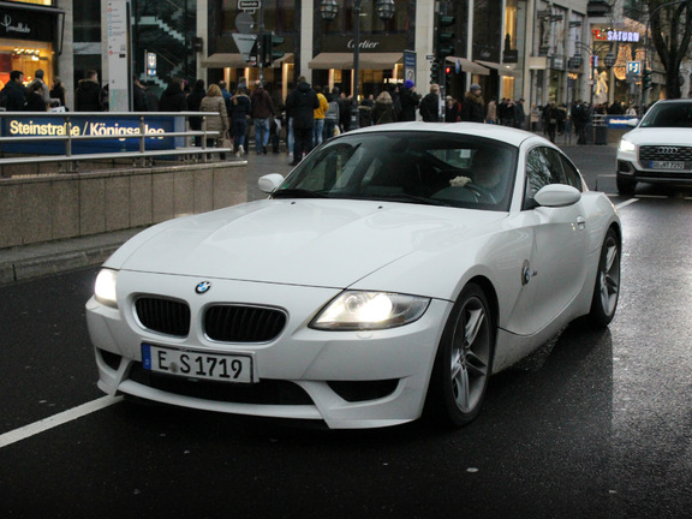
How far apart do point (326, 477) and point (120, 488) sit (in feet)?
2.56

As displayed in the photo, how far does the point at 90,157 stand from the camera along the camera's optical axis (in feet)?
35.8

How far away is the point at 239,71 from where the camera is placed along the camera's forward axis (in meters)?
52.0

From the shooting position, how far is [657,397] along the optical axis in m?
5.29

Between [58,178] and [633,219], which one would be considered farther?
[633,219]

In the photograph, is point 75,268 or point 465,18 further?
point 465,18

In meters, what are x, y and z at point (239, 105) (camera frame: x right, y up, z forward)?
(-2.50, 3.63, 24.11)

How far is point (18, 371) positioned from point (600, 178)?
19.0 metres

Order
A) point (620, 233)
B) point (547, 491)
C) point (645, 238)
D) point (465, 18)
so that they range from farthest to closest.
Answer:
1. point (465, 18)
2. point (645, 238)
3. point (620, 233)
4. point (547, 491)

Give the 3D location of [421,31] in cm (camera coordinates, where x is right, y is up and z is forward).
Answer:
(346, 1049, 4733)

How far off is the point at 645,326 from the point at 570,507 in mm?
3655

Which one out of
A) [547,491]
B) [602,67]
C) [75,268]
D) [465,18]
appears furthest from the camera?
[602,67]

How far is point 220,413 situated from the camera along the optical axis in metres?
4.20

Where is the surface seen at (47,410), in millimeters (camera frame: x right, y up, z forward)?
(-1436, -725, 4915)

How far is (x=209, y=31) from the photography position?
52477mm

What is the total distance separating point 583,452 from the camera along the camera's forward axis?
4.36 meters

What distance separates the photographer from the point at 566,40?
6525cm

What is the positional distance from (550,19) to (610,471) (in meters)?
59.5

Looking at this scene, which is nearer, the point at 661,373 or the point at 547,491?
the point at 547,491

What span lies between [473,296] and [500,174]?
118 cm

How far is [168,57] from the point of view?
52637mm

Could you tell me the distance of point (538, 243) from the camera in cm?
540

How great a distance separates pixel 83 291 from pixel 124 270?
13.2ft
